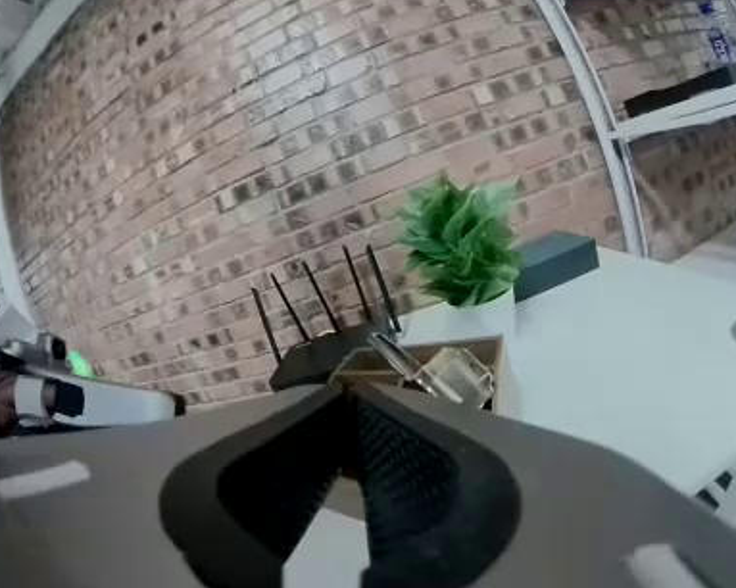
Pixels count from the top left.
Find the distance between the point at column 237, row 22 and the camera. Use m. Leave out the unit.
0.548
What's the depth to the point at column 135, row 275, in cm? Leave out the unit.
80.6
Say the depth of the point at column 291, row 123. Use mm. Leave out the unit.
635
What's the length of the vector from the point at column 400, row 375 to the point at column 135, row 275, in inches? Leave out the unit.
37.7
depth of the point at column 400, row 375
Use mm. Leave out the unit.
299
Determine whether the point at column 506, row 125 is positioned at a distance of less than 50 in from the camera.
yes
